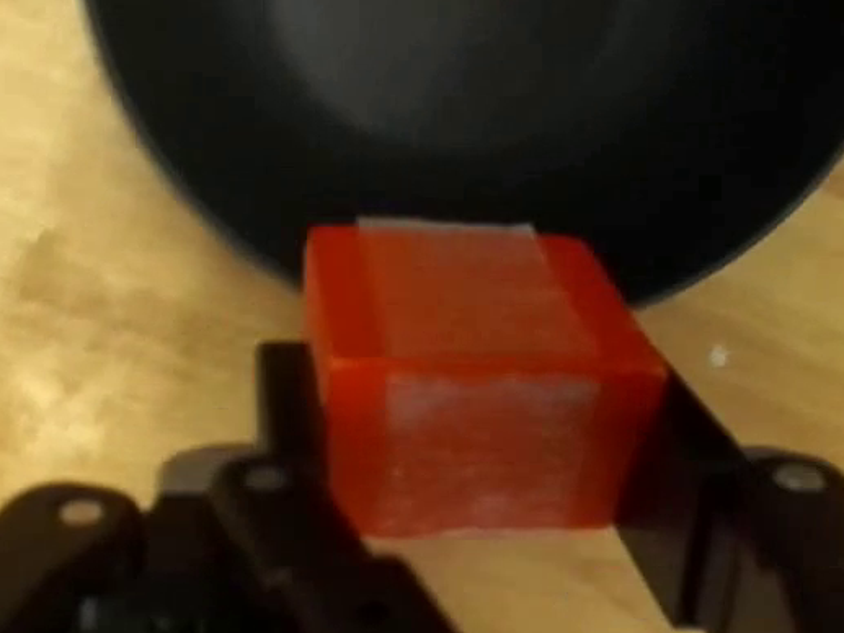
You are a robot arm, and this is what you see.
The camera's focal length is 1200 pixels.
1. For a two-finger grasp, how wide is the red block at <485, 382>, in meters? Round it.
0.04 meters.
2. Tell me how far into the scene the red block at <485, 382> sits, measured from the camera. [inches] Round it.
6 inches.
